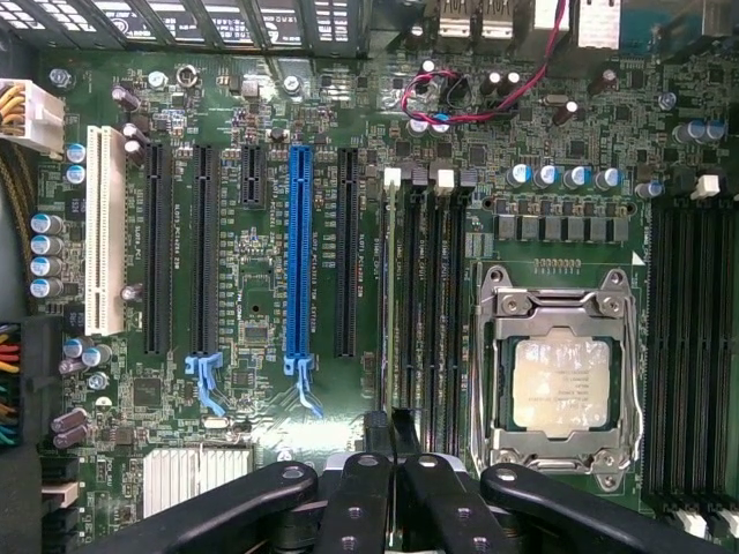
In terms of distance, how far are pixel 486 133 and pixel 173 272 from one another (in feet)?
0.502

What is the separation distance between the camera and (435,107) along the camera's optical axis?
202 millimetres

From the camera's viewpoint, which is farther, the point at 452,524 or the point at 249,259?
the point at 249,259

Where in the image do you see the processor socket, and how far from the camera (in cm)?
[562,388], 20.1 cm

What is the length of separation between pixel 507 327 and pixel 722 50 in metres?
0.164

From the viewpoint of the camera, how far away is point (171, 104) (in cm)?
19.9

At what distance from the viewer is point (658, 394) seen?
208 mm

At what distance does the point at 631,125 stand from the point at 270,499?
0.216 m

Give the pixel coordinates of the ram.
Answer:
[388,299]

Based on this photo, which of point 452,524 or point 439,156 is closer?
point 452,524

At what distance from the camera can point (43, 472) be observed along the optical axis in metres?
0.195

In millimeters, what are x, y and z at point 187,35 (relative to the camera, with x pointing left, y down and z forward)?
(75, -103, 187)

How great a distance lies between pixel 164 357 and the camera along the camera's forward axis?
201 millimetres

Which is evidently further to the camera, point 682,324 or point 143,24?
point 682,324

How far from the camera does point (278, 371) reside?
7.98 inches

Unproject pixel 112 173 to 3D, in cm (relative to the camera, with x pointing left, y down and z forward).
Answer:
(10.7, -4.5, 18.8)

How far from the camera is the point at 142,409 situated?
0.201 m

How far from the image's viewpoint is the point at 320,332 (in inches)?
8.00
